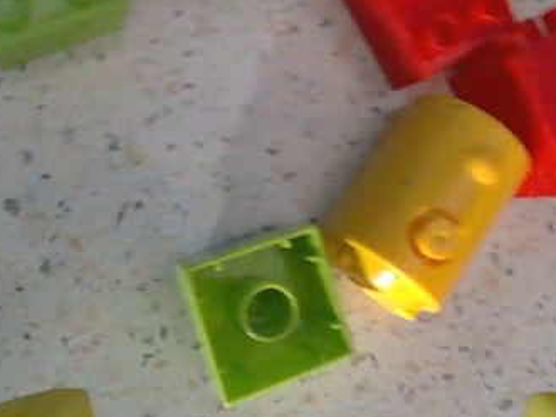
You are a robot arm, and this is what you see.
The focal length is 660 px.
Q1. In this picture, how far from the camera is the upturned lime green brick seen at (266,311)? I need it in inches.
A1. 6.0 in

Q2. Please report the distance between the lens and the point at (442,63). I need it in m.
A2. 0.160 m

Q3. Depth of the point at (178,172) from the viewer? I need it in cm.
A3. 16.2 cm

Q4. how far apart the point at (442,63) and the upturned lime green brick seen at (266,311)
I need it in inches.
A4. 2.9 in

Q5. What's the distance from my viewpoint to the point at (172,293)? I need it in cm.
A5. 16.2 cm

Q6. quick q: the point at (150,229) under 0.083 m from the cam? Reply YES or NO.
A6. NO

